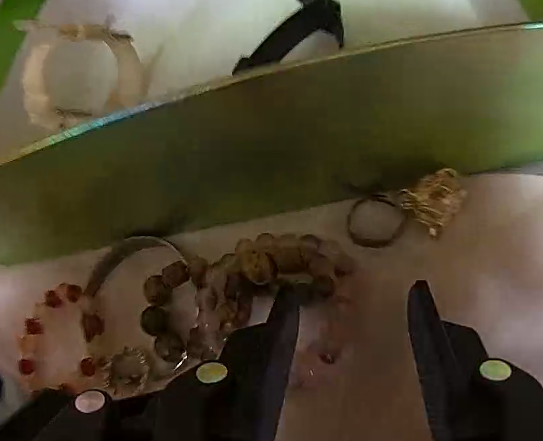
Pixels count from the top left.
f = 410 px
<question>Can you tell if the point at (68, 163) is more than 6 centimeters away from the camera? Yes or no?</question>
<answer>yes</answer>
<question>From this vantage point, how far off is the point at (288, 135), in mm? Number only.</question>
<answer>115</answer>
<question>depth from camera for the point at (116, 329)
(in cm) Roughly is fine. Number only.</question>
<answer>16</answer>
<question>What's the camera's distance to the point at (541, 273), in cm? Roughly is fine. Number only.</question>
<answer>12</answer>
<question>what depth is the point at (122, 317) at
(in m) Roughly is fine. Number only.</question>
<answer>0.16</answer>
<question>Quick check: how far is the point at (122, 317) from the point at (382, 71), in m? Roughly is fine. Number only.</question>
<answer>0.14</answer>
